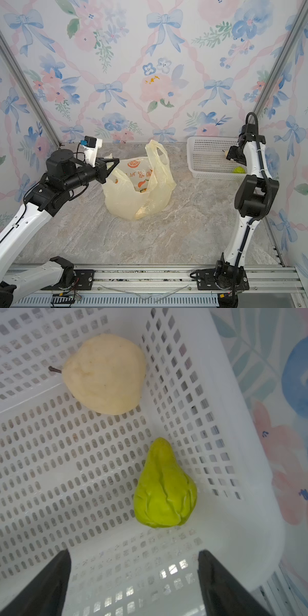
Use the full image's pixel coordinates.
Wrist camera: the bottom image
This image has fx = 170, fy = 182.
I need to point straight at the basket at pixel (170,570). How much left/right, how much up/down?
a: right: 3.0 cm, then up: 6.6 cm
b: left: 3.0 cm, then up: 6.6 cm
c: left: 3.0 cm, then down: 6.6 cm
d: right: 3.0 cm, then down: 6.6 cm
d
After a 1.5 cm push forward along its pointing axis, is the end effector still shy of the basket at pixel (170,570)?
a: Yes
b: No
a
